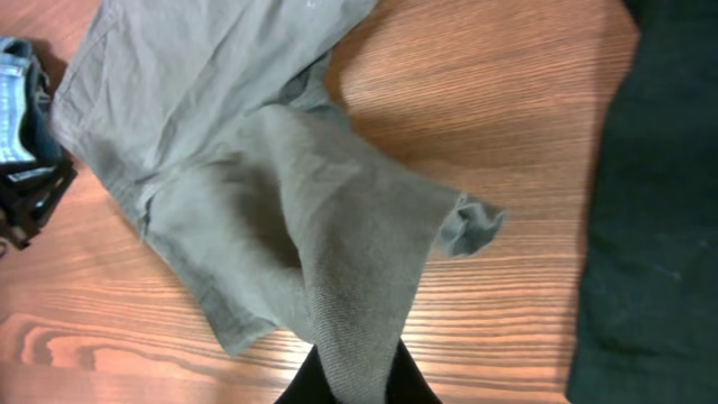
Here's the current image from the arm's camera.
Question: So how far away from us is point (x=450, y=263) in this picture? Round it. Tell me briefly.
Answer: From the viewpoint of this photo, point (x=450, y=263) is 0.34 meters away.

Question: how far away is point (x=562, y=110) from point (x=111, y=211)
Round it. Tell me briefly.
Answer: The actual distance between point (x=111, y=211) and point (x=562, y=110) is close to 0.56 meters.

Question: How far from the camera would you say point (x=587, y=199) is? Round it. Tell me briefly.
Answer: Point (x=587, y=199) appears at a camera distance of 0.29 meters.

Question: Check whether the distance from the camera to point (x=611, y=167) is below 0.5 meters. True or false?
Answer: True.

Question: Where along the depth axis is point (x=42, y=19), counting from the camera? Round it. Tell me briefly.
Answer: Point (x=42, y=19) lies at roughly 0.51 meters from the camera.

Question: What distance is there between point (x=587, y=199) and point (x=611, y=167)? Round it. Tell me briefly.
Answer: The segment joining point (x=587, y=199) and point (x=611, y=167) has a length of 0.03 meters.

Question: Let me know the depth of point (x=600, y=260). Round it. Tell me briefly.
Answer: Relative to the camera, point (x=600, y=260) sits at a depth of 0.29 meters.

